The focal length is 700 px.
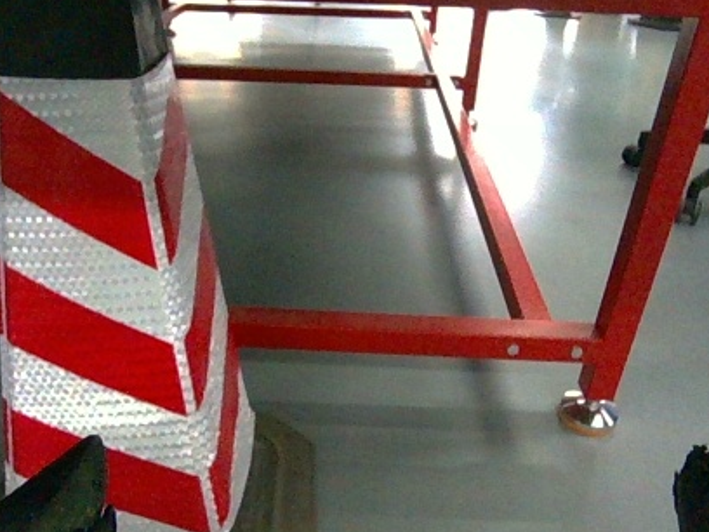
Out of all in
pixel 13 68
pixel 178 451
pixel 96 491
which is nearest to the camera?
pixel 96 491

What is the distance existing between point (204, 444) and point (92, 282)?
167 mm

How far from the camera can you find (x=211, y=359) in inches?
23.80

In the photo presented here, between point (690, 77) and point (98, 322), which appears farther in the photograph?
point (690, 77)

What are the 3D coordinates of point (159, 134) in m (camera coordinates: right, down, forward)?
(-0.140, -0.094, 0.498)

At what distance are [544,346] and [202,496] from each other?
18.41 inches

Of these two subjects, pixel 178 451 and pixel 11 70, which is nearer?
pixel 11 70

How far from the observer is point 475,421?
92.0 cm

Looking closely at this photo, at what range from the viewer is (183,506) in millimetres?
589

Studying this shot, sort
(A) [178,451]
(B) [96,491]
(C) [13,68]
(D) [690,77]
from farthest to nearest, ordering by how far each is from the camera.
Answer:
(D) [690,77]
(A) [178,451]
(C) [13,68]
(B) [96,491]

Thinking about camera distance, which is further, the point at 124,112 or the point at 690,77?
the point at 690,77

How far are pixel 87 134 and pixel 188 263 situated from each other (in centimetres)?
12.9

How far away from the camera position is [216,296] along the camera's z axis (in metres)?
0.62

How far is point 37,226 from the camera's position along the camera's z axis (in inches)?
19.26

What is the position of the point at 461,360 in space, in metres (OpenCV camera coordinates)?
(0.158, 0.141, 1.032)

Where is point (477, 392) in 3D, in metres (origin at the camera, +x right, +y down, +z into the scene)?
(0.171, 0.177, 0.975)

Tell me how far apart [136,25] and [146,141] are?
76 millimetres

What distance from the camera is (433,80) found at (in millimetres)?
1964

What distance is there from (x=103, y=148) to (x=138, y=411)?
0.21 m

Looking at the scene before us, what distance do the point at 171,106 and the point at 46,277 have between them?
158mm

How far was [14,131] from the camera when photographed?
0.47 m

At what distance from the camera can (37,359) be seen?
527mm

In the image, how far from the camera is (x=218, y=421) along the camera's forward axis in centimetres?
60.9
